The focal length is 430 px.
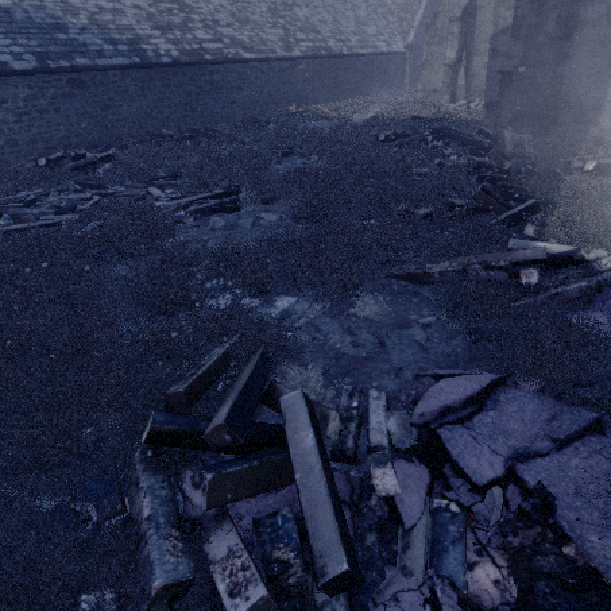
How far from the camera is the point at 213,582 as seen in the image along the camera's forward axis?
2.34 m

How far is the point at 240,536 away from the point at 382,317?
2783mm

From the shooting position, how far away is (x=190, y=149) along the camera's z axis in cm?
1281

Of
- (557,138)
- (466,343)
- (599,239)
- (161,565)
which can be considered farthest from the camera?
(557,138)

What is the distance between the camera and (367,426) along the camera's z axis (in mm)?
3571

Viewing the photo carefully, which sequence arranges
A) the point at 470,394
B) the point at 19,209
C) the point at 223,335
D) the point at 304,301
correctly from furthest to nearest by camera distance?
1. the point at 19,209
2. the point at 304,301
3. the point at 223,335
4. the point at 470,394

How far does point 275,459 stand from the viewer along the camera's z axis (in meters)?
2.98

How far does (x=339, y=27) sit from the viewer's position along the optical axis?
79.9ft

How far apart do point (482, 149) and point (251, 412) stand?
1010 centimetres

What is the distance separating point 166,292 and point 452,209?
4503 millimetres

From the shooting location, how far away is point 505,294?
4.58 meters

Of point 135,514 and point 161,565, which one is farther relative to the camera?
point 135,514

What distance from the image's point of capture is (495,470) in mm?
2925

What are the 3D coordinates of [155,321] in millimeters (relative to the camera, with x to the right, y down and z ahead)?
(-1528, 139, 4638)

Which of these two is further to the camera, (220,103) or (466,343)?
(220,103)

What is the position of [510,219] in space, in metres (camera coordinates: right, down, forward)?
(3.09, -1.31, 6.16)

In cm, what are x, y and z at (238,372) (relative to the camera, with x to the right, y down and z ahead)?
(-58, 58, 399)

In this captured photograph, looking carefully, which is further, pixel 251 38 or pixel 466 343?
pixel 251 38

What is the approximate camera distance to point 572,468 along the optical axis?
9.28 ft

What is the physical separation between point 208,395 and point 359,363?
1409 mm

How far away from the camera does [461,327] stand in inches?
172

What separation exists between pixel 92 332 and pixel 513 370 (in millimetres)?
3919

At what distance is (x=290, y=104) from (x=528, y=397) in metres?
21.0
